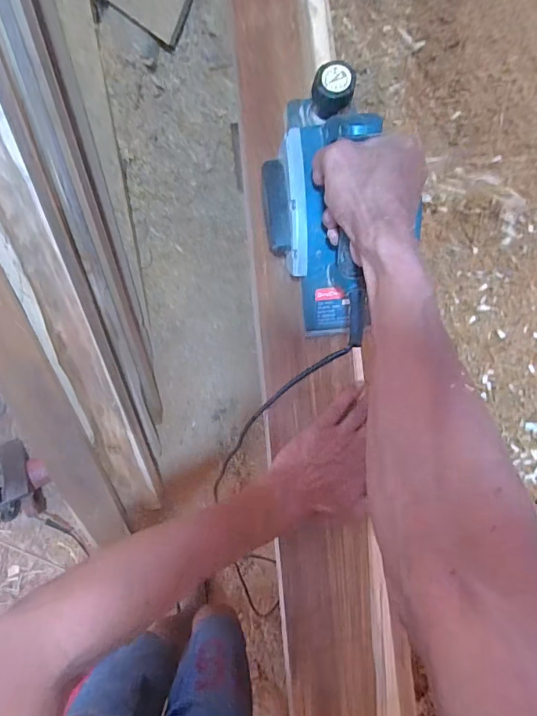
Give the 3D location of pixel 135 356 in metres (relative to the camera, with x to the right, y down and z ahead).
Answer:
(-0.358, -0.002, 1.105)

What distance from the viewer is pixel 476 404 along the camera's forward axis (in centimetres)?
28.0

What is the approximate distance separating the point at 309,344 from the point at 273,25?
402 millimetres

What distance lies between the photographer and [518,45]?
0.627 m

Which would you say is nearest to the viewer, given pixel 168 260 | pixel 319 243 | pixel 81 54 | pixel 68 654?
pixel 68 654

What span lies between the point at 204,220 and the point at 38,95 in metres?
0.508

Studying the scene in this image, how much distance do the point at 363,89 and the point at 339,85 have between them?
0.253 meters

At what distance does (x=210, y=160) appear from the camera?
1.042m

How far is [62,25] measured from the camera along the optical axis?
2.823ft

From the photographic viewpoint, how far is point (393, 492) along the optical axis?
274 millimetres

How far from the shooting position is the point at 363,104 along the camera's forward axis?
66.5cm

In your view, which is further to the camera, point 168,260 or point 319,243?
point 168,260

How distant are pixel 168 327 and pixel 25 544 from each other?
0.849 metres

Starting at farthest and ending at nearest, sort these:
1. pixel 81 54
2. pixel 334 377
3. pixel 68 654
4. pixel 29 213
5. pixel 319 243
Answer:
pixel 81 54
pixel 29 213
pixel 334 377
pixel 319 243
pixel 68 654

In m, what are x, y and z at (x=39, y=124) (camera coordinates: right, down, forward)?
(-0.394, -0.396, 0.722)

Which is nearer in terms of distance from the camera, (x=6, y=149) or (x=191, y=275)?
(x=6, y=149)

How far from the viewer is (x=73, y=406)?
94.8 centimetres

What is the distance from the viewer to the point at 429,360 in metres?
0.294

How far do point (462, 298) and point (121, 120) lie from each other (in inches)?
33.69

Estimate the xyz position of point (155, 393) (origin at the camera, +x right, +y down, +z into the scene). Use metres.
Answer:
(-0.347, 0.110, 1.245)

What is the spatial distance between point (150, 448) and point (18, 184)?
0.769m

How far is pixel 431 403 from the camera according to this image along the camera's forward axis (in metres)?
0.283

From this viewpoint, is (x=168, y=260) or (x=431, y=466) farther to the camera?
(x=168, y=260)
